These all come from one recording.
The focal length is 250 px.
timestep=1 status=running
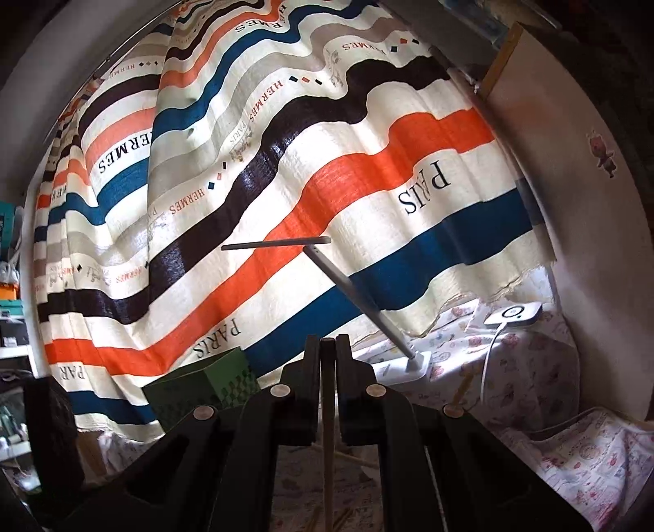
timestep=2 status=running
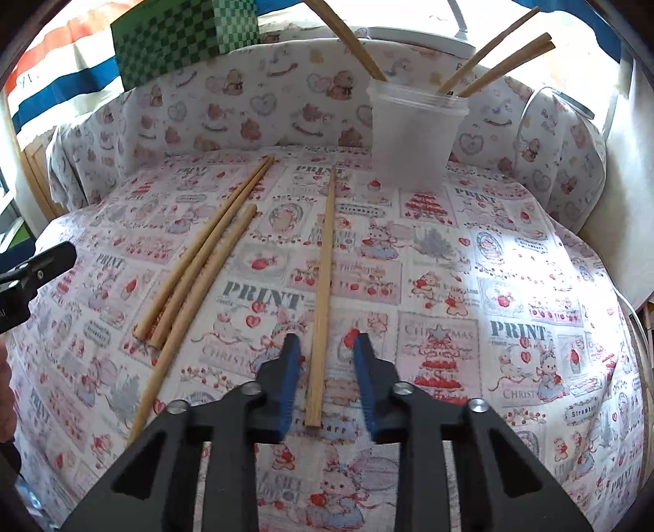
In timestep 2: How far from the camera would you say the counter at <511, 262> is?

About 169 millimeters.

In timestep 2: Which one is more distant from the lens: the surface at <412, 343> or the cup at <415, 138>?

The cup at <415, 138>.

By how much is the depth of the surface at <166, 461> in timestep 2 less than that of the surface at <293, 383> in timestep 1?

45 millimeters.

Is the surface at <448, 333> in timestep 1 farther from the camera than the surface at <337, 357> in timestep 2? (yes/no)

Yes.

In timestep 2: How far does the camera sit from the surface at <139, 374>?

About 115 millimeters.

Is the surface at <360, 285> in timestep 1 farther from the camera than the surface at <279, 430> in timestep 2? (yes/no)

Yes.

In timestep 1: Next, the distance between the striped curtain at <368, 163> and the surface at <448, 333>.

About 307 millimeters.

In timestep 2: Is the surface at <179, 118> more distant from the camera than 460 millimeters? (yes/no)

No.

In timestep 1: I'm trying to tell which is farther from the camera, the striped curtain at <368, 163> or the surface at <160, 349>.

The surface at <160, 349>.

